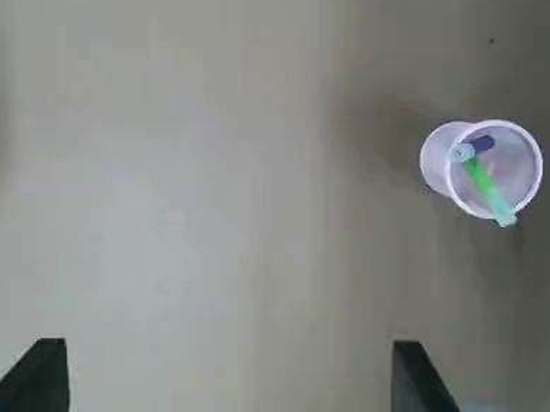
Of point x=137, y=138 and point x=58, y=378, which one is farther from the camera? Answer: point x=137, y=138
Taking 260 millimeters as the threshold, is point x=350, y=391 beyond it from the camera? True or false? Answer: true
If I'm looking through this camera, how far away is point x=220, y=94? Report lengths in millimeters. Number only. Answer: 581
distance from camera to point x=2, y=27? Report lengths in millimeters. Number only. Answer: 563
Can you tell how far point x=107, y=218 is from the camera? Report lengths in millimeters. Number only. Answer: 603
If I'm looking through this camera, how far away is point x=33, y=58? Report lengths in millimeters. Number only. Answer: 570
